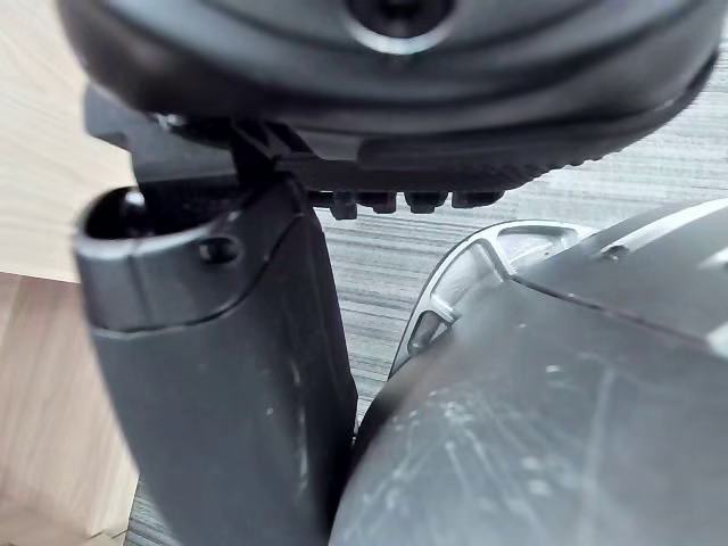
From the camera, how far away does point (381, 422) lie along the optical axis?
0.070 meters

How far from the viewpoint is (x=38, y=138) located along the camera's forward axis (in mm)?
353

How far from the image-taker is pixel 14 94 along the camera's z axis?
0.324m

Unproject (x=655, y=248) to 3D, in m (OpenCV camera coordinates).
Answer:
(0.068, -0.007, 0.081)

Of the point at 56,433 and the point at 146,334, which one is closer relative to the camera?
the point at 146,334

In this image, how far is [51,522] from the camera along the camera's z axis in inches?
19.52

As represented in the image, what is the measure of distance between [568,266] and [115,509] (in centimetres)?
73.4

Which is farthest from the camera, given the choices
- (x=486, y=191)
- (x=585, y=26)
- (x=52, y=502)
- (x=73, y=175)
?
(x=52, y=502)

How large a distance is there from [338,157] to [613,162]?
58.2 cm

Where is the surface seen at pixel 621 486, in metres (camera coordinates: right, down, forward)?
(0.029, 0.024, 0.039)

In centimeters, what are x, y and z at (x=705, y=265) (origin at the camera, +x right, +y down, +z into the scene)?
(7.2, -0.3, 7.2)

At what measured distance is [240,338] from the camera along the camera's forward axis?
50 mm

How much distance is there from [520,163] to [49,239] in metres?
0.506

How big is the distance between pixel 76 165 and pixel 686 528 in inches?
21.65

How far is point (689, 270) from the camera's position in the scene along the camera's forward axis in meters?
0.068

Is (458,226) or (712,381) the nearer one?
(712,381)

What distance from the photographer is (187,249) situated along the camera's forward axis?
4.4 centimetres

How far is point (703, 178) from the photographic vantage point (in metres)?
0.460

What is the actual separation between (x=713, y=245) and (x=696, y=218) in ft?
0.080

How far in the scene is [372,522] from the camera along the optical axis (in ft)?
0.167

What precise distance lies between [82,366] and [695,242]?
743 millimetres

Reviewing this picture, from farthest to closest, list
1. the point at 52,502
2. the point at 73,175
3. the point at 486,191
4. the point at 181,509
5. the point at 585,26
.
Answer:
the point at 52,502
the point at 73,175
the point at 486,191
the point at 181,509
the point at 585,26
